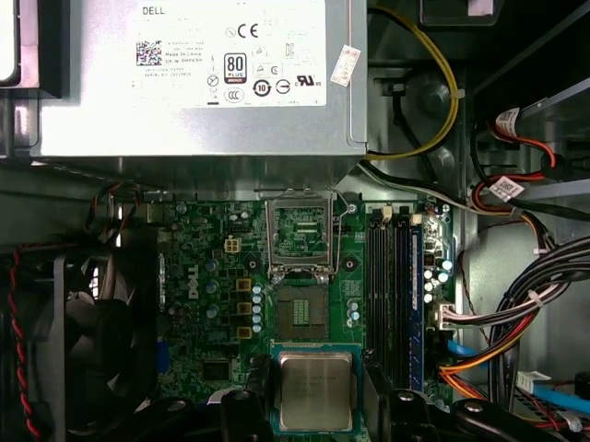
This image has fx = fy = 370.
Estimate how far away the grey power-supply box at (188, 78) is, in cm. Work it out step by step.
Real size ≈ 11.2 cm
Endpoints: (80, 78), (366, 78)
Apparent size = 366 - 80 = 286 px
Depth = focal length · real size / apparent size = 370 · 11.2 / 286 = 14.5 cm
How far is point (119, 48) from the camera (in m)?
0.14
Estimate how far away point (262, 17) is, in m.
0.14
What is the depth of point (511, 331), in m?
0.23
